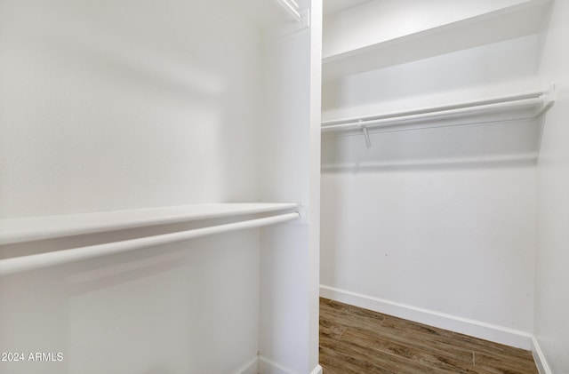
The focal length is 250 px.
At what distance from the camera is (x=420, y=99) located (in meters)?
1.86

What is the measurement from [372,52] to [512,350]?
6.90 feet

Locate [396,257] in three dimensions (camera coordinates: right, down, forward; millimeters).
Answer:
(860, 542, 1935)

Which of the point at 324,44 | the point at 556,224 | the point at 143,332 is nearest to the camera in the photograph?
the point at 143,332

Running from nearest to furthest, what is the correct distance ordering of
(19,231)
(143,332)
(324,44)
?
(19,231)
(143,332)
(324,44)

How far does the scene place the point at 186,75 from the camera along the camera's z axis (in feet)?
3.46

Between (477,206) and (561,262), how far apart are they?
0.63 metres

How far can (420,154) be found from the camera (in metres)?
1.86

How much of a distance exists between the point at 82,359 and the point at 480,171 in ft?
7.22

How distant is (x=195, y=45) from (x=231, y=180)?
618mm

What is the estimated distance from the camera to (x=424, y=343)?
5.19 ft

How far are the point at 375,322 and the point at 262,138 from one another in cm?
154

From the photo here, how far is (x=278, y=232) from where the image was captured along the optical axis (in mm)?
1325

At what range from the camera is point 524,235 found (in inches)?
60.6

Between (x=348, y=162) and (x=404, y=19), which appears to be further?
(x=348, y=162)

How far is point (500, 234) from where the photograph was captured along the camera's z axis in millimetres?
1597

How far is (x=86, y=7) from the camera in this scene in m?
0.77

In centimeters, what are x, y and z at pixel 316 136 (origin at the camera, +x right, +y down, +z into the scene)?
(16, -26, 127)

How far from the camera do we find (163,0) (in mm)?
960

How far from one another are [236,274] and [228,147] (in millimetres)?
639

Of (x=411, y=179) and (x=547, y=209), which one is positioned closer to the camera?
(x=547, y=209)

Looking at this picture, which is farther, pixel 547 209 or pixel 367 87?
pixel 367 87

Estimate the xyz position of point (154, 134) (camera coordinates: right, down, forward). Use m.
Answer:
(-0.49, -0.20, 0.95)
